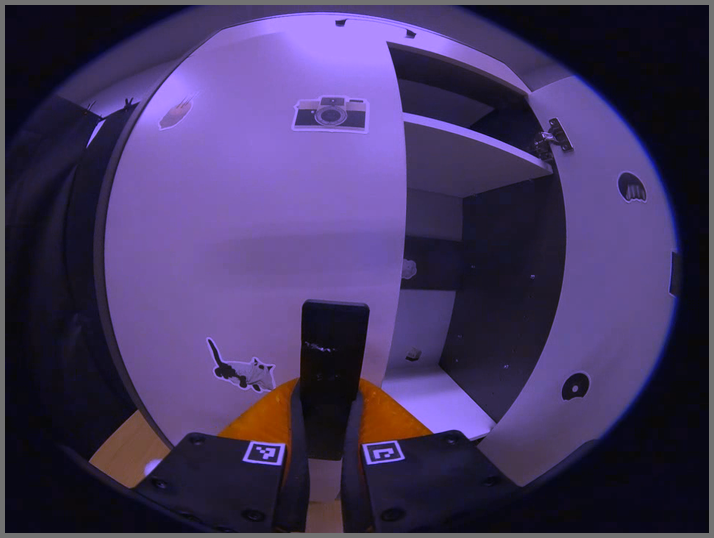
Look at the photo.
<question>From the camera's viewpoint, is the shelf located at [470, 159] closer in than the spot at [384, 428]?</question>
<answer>Nope.</answer>
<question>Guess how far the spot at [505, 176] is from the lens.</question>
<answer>Around 10.6 in.</answer>
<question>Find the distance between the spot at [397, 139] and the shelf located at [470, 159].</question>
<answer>Around 5.6 in.</answer>
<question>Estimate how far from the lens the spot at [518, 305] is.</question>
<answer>Around 11.7 in.</answer>
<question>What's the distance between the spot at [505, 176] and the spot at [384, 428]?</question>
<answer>Around 14.3 in.</answer>
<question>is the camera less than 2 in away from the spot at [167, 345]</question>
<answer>Nope.</answer>
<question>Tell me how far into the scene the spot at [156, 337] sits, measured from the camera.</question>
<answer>Around 5.3 in.</answer>
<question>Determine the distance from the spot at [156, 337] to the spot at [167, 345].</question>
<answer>Around 0.5 in.</answer>
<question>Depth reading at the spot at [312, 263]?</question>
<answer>Around 5.7 in.</answer>
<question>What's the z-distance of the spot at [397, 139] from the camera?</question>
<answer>Around 5.5 in.</answer>
